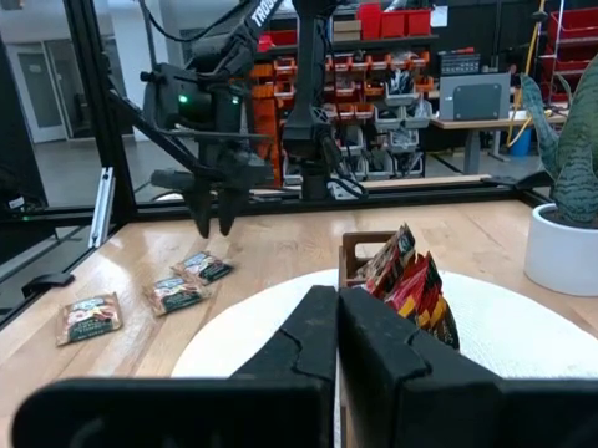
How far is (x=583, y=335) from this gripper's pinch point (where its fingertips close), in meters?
0.36

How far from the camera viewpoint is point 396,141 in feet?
8.90

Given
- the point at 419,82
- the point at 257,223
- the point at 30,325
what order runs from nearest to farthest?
the point at 30,325 < the point at 257,223 < the point at 419,82

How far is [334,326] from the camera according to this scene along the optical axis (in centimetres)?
7.8

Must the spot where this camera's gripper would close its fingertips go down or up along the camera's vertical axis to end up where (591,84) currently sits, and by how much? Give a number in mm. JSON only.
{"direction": "up", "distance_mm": 152}

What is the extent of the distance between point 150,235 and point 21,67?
4382mm

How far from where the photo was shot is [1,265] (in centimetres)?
284.9

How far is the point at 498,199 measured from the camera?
0.72 metres

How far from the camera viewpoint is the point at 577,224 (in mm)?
434

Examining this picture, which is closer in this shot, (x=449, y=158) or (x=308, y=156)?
(x=308, y=156)

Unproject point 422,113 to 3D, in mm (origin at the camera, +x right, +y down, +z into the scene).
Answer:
(798, -710, 2619)

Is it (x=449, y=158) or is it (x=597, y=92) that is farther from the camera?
(x=449, y=158)

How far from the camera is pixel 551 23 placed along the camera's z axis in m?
3.17

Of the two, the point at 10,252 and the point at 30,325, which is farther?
the point at 10,252

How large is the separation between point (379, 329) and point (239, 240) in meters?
0.57

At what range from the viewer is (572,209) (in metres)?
0.43

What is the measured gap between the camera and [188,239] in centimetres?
65.6

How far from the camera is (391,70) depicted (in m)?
2.62

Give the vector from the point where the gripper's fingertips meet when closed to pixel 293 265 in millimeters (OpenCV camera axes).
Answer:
(-17, 37, 435)

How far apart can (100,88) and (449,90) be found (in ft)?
6.66

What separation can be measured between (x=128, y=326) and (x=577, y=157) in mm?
491

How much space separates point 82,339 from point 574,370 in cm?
45.9

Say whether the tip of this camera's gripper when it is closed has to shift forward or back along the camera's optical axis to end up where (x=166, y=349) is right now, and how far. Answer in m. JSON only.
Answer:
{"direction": "forward", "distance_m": 0.286}

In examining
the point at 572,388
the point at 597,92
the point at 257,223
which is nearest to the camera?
the point at 572,388

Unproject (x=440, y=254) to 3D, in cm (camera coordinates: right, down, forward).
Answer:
(18.9, 4.1, 54.3)

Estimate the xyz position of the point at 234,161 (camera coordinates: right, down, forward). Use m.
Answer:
(-0.084, -0.082, 0.528)

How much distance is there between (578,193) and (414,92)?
239.4 cm
